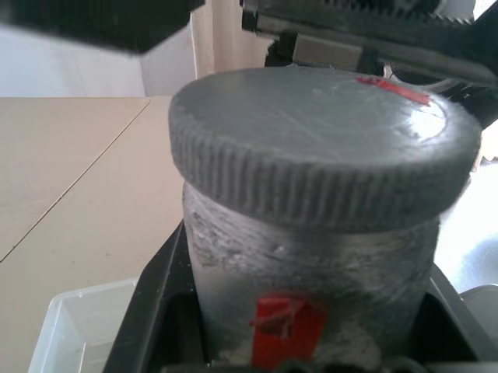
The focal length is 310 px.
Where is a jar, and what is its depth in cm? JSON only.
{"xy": [310, 269], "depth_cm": 5.6}
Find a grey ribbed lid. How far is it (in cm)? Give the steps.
Location: (324, 140)
Edge pixels: (170, 128), (470, 168)
Size in the image = √((470 - 170)² + (168 - 128)²) = 303 px
Physical size ≈ 5.5 cm
Distance = focal length × physical size / size in the image = 310 × 5.5 / 303 = 5.6 cm
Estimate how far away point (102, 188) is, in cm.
38.0
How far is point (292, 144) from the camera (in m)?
0.050
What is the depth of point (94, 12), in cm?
6.9
